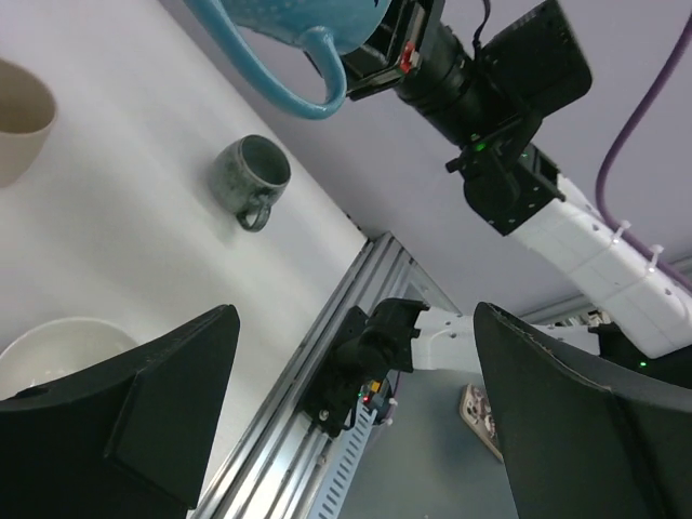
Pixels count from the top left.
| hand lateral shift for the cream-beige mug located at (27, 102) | 29 centimeters to the left |
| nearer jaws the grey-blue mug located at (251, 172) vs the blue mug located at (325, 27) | The blue mug |
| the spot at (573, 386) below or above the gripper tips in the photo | Below |
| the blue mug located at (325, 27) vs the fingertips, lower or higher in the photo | Higher |
